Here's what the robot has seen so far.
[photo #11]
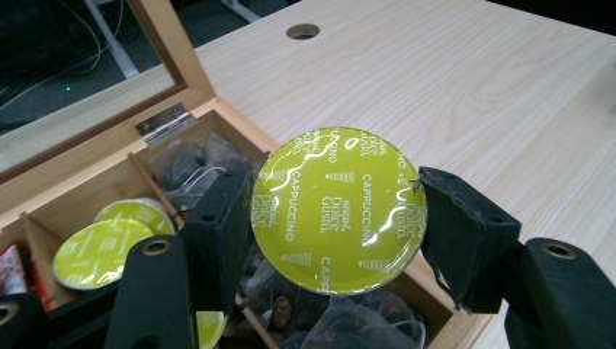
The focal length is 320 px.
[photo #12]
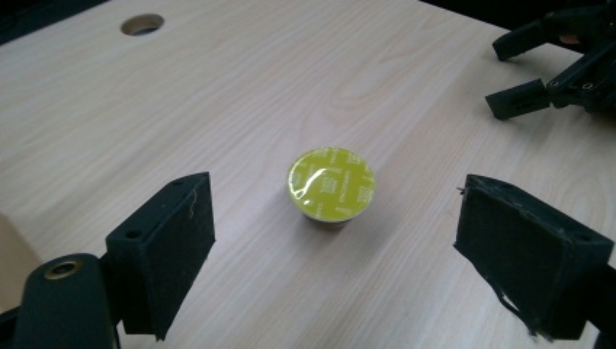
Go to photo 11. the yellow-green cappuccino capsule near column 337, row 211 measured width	48 millimeters
